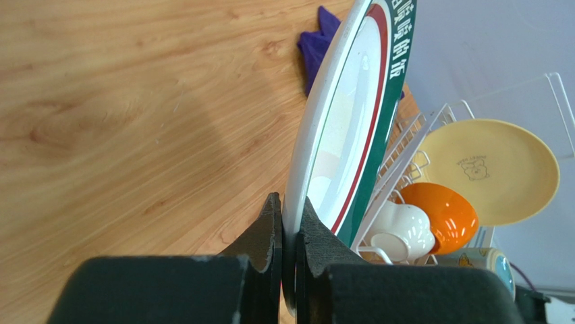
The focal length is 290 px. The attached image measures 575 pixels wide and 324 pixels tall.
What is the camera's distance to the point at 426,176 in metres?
0.508

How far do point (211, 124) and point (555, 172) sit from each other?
18.40 inches

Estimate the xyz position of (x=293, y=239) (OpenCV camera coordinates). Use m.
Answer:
(0.001, 0.023, 0.092)

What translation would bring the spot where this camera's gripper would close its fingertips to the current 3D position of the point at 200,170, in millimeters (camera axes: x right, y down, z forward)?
(-105, -12, 186)

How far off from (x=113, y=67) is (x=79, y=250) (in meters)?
0.182

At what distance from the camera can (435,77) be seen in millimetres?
723

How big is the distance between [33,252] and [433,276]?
0.307 metres

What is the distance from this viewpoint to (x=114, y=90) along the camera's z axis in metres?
0.296

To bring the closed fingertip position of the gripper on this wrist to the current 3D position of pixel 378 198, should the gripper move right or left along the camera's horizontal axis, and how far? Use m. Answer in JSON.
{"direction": "right", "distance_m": 0.111}

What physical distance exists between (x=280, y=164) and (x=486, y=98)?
56.4 centimetres

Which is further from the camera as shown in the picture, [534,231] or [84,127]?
[534,231]

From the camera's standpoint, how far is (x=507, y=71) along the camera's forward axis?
2.059ft

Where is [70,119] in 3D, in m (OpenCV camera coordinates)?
(-0.206, -0.042, 0.268)

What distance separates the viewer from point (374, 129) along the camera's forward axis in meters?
0.230

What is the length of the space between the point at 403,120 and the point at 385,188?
328 mm

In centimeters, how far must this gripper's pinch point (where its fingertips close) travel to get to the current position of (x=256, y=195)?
23.0

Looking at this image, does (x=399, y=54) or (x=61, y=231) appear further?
(x=61, y=231)

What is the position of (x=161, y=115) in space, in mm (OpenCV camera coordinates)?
(-145, -55, 321)

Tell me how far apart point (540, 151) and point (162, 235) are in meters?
0.493

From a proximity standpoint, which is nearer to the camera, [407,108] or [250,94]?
[250,94]

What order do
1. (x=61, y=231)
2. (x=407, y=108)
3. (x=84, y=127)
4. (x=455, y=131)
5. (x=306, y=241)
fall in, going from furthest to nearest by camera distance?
(x=407, y=108), (x=455, y=131), (x=84, y=127), (x=61, y=231), (x=306, y=241)

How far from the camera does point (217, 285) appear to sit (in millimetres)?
32

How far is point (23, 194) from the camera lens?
9.32 inches

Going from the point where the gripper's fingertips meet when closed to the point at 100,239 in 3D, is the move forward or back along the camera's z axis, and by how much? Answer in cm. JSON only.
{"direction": "forward", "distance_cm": 11.3}

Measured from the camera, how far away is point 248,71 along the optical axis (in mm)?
410

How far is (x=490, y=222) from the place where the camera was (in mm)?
488

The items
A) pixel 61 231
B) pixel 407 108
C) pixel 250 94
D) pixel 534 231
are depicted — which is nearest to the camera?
pixel 61 231
